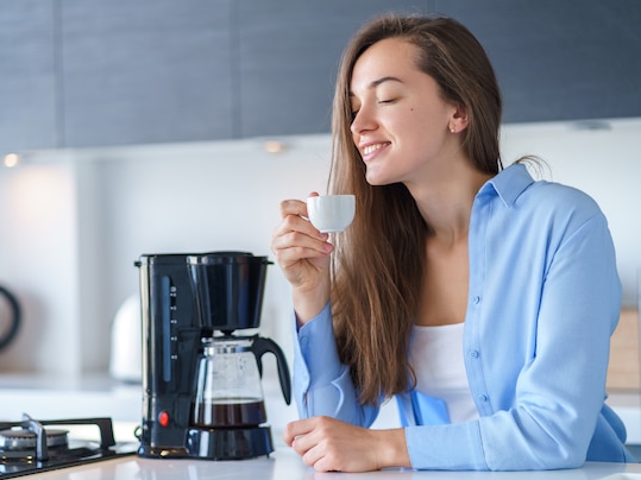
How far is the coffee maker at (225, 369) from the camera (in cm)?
184.6
